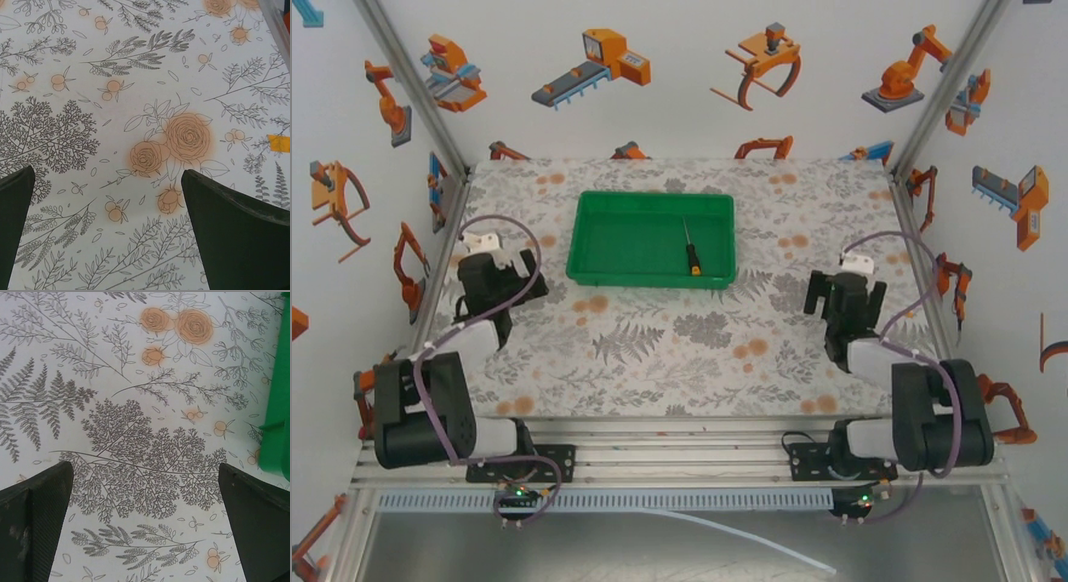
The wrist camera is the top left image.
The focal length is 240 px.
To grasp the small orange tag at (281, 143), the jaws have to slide right.
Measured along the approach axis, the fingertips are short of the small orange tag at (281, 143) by 0.057 m.
